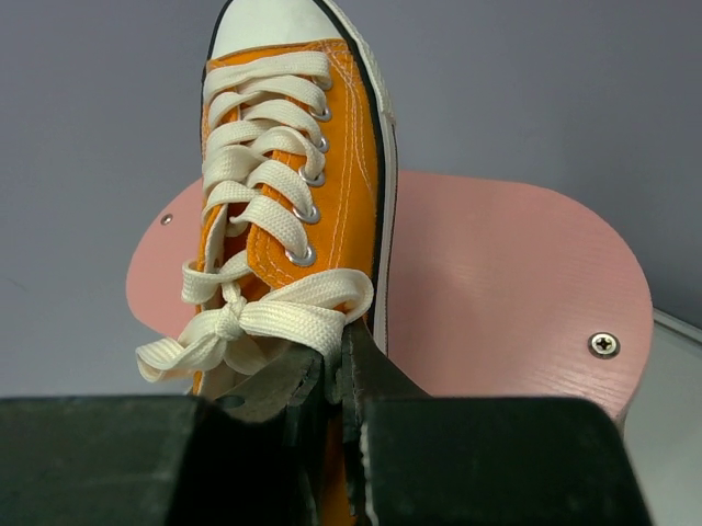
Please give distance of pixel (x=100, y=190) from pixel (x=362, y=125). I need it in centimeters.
A string stretched from pixel (x=100, y=190) to pixel (x=362, y=125) would measure 48.0 cm.
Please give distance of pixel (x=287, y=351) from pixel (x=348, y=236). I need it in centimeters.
A string stretched from pixel (x=287, y=351) to pixel (x=348, y=236) would measure 5.1 cm.
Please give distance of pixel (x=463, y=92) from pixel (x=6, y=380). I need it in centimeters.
A string stretched from pixel (x=463, y=92) to pixel (x=6, y=380) would measure 68.1 cm.
